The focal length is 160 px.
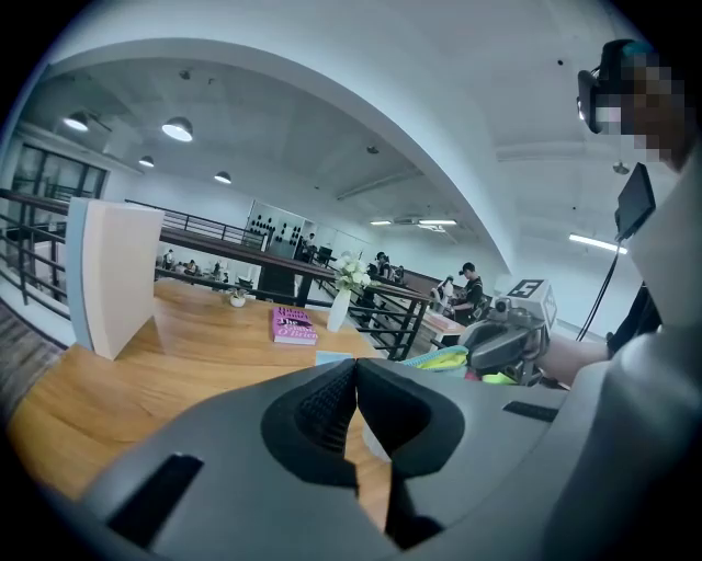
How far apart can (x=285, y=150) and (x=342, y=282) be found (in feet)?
14.87

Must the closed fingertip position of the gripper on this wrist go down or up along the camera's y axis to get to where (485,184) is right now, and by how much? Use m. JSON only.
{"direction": "up", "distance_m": 1.318}

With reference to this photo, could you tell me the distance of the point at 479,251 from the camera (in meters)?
3.98

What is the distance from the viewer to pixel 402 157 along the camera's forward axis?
2.72 meters

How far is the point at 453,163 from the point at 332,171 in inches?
142.50

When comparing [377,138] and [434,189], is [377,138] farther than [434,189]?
No

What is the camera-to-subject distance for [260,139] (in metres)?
3.00

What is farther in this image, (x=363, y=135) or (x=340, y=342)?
(x=363, y=135)

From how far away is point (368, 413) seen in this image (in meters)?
0.09

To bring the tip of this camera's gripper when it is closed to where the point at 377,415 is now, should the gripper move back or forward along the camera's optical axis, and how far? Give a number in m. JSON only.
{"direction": "back", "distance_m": 0.030}

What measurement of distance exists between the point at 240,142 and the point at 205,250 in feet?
15.29

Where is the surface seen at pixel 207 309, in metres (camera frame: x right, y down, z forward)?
(-0.548, 0.117, 0.508)

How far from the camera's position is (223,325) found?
470 millimetres

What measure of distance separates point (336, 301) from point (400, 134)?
127.6 centimetres

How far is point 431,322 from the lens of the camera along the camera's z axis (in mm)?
1639

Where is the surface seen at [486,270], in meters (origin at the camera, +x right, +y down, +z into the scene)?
(3.640, -0.241, 3.779)

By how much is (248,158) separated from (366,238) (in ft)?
14.96

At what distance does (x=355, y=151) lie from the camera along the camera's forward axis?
2.98m

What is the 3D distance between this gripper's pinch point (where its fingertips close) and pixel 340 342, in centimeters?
61.8

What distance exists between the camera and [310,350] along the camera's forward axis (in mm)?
555

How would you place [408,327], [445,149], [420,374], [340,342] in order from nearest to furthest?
[420,374] → [340,342] → [445,149] → [408,327]

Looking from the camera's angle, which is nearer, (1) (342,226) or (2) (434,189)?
(2) (434,189)

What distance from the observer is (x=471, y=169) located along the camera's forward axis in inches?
57.45

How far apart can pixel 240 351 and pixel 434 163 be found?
68.86 inches

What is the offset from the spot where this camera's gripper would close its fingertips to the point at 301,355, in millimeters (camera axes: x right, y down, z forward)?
(-176, 200, 395)

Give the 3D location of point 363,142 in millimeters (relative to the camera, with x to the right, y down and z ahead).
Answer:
(220, -2624, 2660)

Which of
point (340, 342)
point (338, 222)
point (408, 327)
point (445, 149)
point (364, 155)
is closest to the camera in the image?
point (340, 342)
